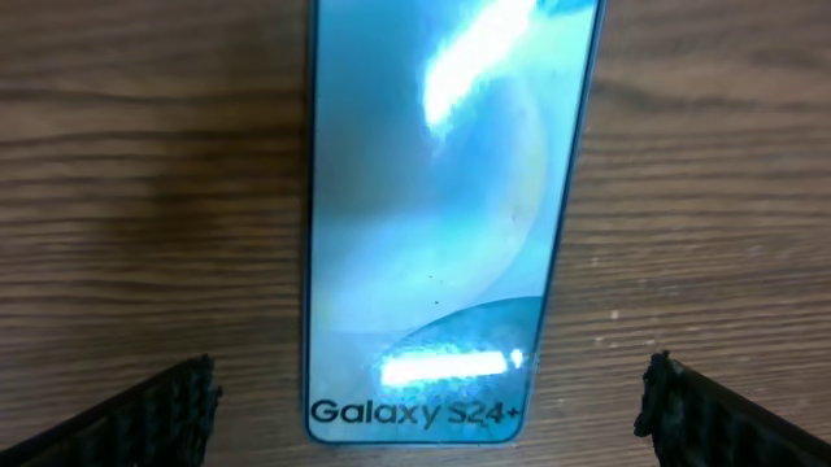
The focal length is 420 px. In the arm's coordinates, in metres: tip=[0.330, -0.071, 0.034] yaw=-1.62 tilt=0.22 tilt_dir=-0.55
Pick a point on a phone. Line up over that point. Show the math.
Phone: pixel (448, 84)
Where the gripper would land: (400, 312)
Error right in the image: about 0.013 m
Error up in the image: about 0.067 m
Image right, in the arm's axes = (cos(yaw), sin(yaw)) = (cos(-1.62), sin(-1.62)) = (-0.049, -0.999)
Image up, in the arm's axes = (-sin(yaw), cos(yaw)) = (0.999, -0.049)
Move = error right * image right + error up * image up = 0.013 * (-0.049, -0.999) + 0.067 * (0.999, -0.049) = (0.066, -0.016) m
Goal = tip + move = (0.330, -0.071) + (0.066, -0.016) = (0.396, -0.087) m
Length of the move = sqrt(0.066^2 + (-0.016)^2) = 0.068 m
Lined up to begin with (within 0.02 m)? 0.068 >= 0.02, so no
